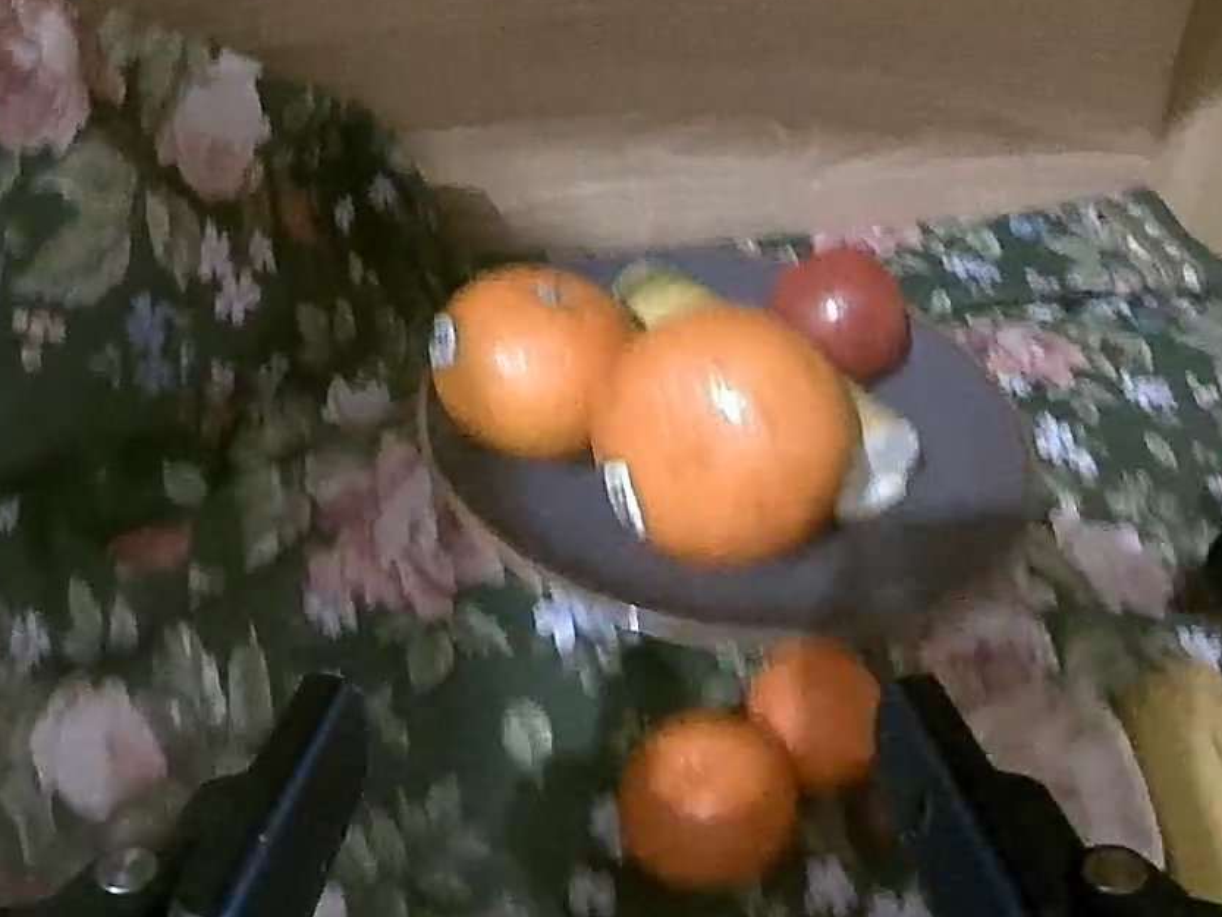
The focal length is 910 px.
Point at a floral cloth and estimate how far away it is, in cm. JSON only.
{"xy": [6, 333], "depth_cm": 19.5}
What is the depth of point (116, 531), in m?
0.23
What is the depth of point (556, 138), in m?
0.35
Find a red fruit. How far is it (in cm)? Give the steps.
Location: (838, 294)
Edges: (799, 263), (904, 356)
Size in the image = sqrt((904 - 799)**2 + (356 - 263)**2) = 140 px
Real size ~ 4.8 cm
Distance = focal length * real size / size in the image = 910 * 4.8 / 140 = 31.2 cm
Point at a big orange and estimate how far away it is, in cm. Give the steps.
Location: (723, 433)
Edges: (677, 557), (769, 314)
Size in the image = sqrt((769 - 677)**2 + (557 - 314)**2) = 260 px
Real size ~ 6.3 cm
Distance = focal length * real size / size in the image = 910 * 6.3 / 260 = 22.1 cm
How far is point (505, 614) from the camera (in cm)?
23.3
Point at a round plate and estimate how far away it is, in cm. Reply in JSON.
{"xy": [895, 565], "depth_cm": 24.2}
